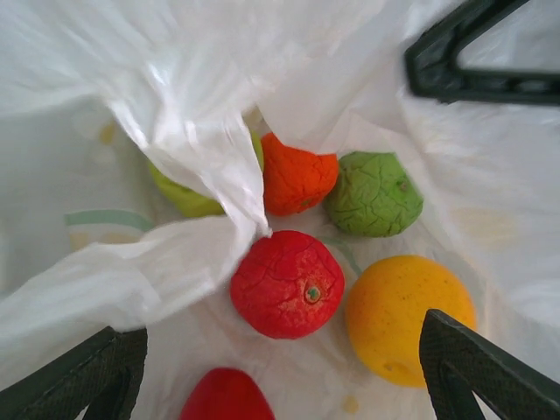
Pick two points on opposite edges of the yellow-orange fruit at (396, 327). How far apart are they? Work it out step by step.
True span ~ 7.3 cm
Edge pixels: (364, 363), (448, 269)
Span in the image = sqrt((448 - 364)**2 + (363 - 269)**2) = 126 px
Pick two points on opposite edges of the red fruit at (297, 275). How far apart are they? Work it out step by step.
True span ~ 5.9 cm
Edge pixels: (249, 324), (325, 247)
Span in the image = sqrt((325 - 249)**2 + (324 - 247)**2) = 108 px
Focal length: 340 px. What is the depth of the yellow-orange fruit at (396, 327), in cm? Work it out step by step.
Depth = focal length * true span / span in the image = 340 * 7.3 / 126 = 19.7 cm
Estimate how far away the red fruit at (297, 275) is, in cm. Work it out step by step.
Depth = focal length * true span / span in the image = 340 * 5.9 / 108 = 18.6 cm
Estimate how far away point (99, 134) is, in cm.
20.7
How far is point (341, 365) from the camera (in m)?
0.232
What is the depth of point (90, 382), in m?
0.069
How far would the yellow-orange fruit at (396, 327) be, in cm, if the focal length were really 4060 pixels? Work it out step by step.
Depth = focal length * true span / span in the image = 4060 * 7.3 / 126 = 235.2 cm
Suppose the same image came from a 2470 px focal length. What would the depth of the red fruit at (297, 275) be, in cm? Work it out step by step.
Depth = focal length * true span / span in the image = 2470 * 5.9 / 108 = 134.9 cm
